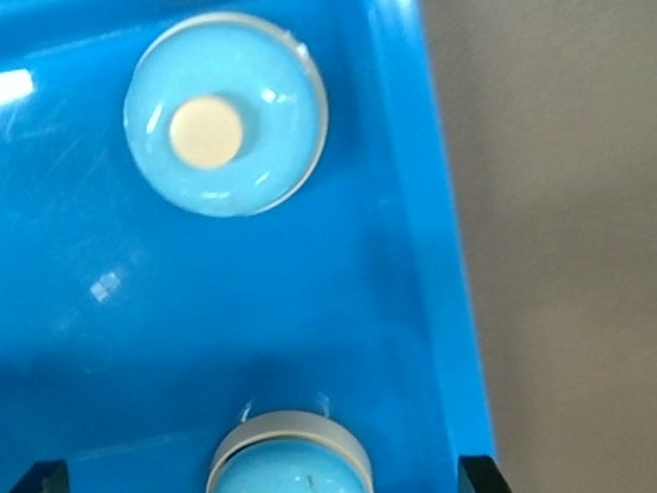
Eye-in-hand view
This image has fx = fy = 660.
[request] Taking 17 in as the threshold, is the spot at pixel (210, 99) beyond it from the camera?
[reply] nope
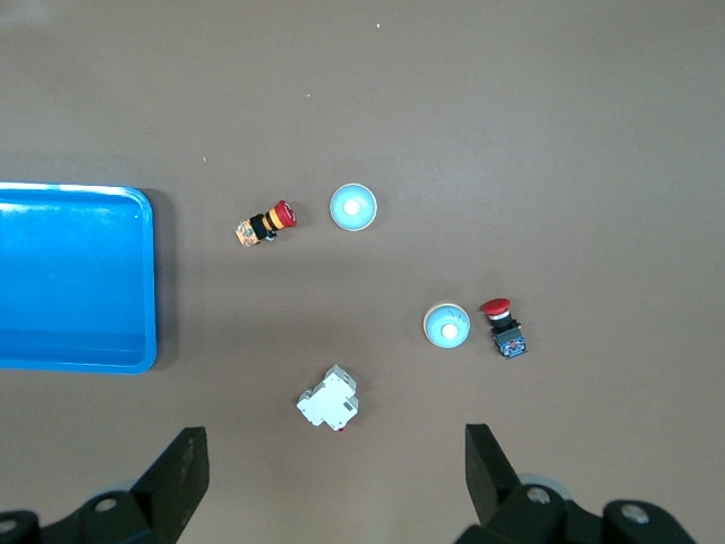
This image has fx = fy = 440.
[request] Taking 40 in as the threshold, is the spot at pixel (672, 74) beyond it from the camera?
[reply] nope
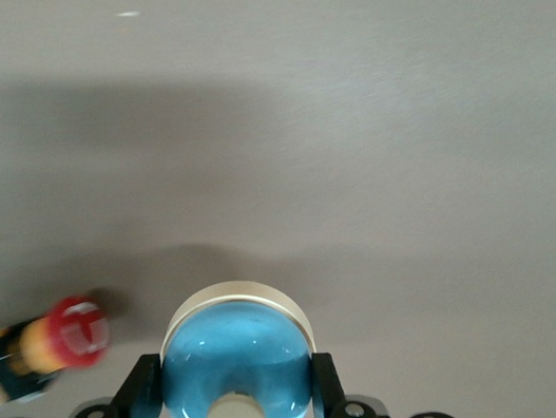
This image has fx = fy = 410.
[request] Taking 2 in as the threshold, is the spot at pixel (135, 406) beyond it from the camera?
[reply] yep
